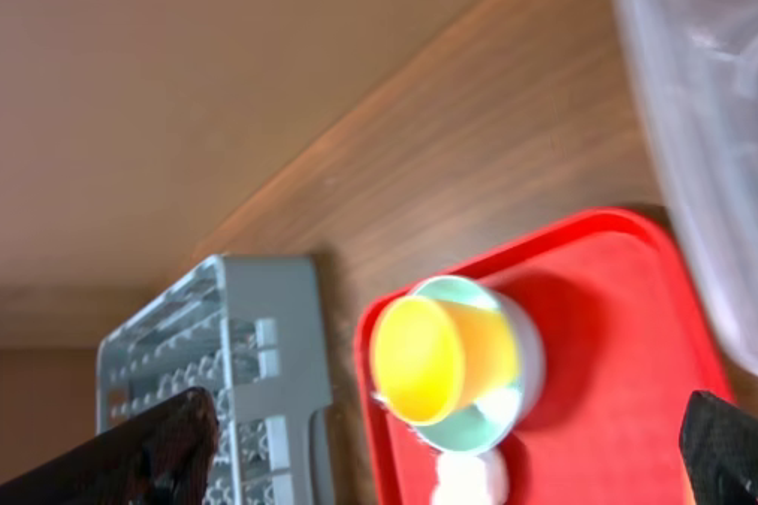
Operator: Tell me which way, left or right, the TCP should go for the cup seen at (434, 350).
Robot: Left
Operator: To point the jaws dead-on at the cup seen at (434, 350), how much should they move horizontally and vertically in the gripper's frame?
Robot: Left 1.1 centimeters / down 13.2 centimeters
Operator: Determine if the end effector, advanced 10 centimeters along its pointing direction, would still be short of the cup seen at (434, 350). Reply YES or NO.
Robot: YES
